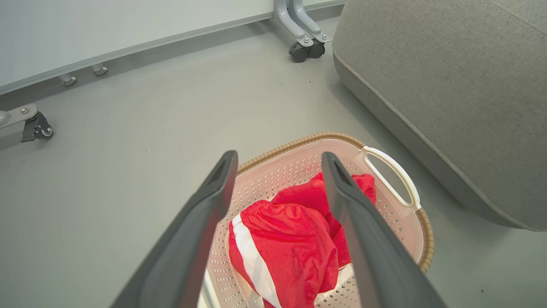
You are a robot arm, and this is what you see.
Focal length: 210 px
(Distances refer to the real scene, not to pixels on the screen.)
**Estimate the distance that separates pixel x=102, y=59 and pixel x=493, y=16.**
Close to 82.3 cm.

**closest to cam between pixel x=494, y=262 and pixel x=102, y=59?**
I'd say pixel x=494, y=262.

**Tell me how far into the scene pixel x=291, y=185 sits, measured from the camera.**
Roughly 40.2 cm from the viewpoint.

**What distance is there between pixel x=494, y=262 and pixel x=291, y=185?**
Estimated: 44.2 cm.

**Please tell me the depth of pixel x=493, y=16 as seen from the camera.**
That's 27.0 cm.

